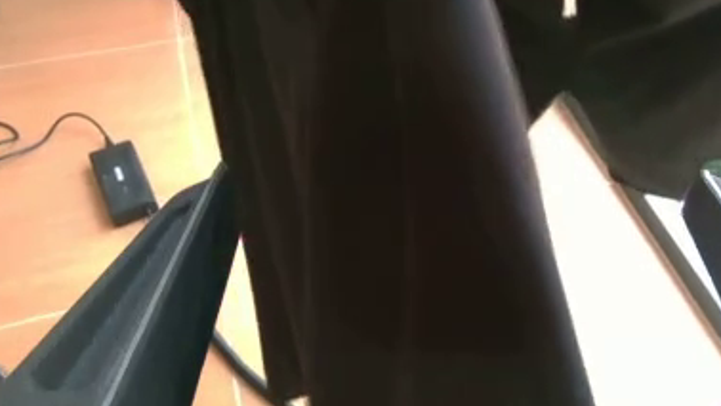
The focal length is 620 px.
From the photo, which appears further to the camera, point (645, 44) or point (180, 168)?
point (180, 168)

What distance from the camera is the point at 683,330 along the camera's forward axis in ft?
3.861

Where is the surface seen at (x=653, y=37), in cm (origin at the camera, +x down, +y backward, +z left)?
(-14.4, -51.3, -25.5)

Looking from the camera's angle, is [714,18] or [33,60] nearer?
[714,18]

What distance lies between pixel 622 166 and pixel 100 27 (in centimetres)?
164.5

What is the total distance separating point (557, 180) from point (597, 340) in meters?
0.420

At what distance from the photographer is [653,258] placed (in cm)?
128.5

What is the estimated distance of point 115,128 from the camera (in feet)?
5.239

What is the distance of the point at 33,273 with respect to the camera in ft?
4.387

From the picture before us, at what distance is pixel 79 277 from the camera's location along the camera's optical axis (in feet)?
4.359

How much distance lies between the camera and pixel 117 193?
4.643ft

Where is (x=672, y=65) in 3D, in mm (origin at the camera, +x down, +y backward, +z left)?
(-123, -524, -278)

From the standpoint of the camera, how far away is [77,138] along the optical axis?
5.169ft

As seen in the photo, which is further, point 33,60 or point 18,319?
point 33,60

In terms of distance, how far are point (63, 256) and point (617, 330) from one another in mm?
1171

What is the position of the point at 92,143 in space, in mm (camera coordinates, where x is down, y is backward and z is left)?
(-143, -1565, 649)

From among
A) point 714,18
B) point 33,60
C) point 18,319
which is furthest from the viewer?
point 33,60

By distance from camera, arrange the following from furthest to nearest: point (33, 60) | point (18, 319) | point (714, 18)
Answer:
1. point (33, 60)
2. point (18, 319)
3. point (714, 18)

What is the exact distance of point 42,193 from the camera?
1.471 m

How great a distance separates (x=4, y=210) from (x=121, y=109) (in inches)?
14.58

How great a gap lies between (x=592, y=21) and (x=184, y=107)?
4.228ft

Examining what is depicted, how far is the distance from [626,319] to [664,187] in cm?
65.4

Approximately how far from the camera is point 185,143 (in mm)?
1560
